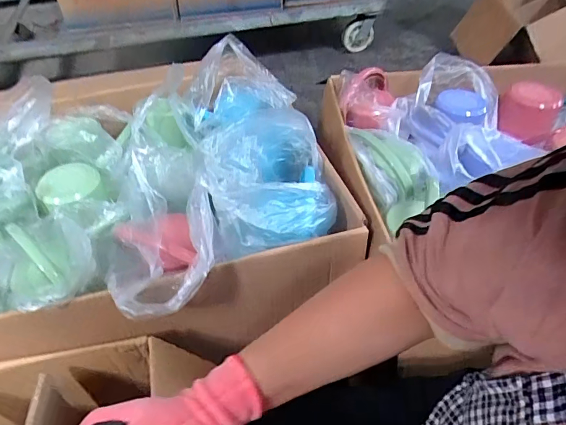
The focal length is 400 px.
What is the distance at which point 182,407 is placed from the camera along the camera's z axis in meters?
0.263

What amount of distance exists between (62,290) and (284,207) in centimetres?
28.1

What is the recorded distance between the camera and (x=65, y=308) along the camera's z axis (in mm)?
458

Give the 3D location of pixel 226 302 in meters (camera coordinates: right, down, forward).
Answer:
(-0.077, 0.123, 0.545)

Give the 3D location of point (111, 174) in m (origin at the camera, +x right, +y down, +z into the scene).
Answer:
(-0.297, -0.066, 0.676)

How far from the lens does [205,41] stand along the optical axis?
1524mm

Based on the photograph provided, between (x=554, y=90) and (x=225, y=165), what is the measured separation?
0.726m

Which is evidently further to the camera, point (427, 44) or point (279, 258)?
point (427, 44)

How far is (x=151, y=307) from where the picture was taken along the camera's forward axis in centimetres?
45.8

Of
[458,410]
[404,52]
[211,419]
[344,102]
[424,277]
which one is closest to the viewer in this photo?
[211,419]

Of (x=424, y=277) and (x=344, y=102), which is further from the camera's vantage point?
(x=344, y=102)

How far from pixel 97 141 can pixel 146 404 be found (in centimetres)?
54.8

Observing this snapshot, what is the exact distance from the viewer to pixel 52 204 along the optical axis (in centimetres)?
60.9

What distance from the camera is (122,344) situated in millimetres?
488

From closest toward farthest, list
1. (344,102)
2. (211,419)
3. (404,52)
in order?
(211,419)
(344,102)
(404,52)

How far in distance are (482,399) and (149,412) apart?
8.88 inches

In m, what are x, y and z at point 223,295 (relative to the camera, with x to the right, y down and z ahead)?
(-0.080, 0.110, 0.534)

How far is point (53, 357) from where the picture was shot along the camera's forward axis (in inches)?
18.77

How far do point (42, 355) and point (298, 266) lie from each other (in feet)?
1.113

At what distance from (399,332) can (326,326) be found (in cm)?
6.6

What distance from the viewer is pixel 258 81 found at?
0.699 m

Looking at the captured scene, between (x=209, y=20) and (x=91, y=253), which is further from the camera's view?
(x=209, y=20)

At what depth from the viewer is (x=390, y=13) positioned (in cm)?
180.1
